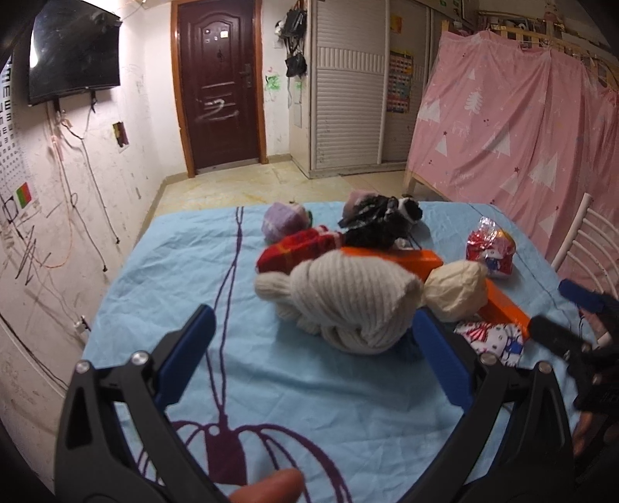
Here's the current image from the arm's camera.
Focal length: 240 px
Distance, pixel (307, 151) to pixel (183, 89)? I need it in metres. No need to be exact. Answer: 1.5 m
Estimate how far from the lens pixel (478, 173) is. I need it in metres. No need to be exact. Answer: 1.2 m
What's the camera's distance to pixel (334, 182)? I need it in metres. No need to be exact. Answer: 2.1 m
What is the distance between the camera and pixel (307, 151)? I need it in metres. No need to be exact. Answer: 2.0 m
Depth estimate for pixel (183, 89), please. I need it in metres. No need to be exact. Answer: 1.7 m
Which has the lower depth value, pixel (173, 317) or pixel (401, 272)? Answer: pixel (401, 272)
Distance between pixel (478, 173) and pixel (173, 317) please
I need it in metres. No need to be exact. Answer: 1.6 m
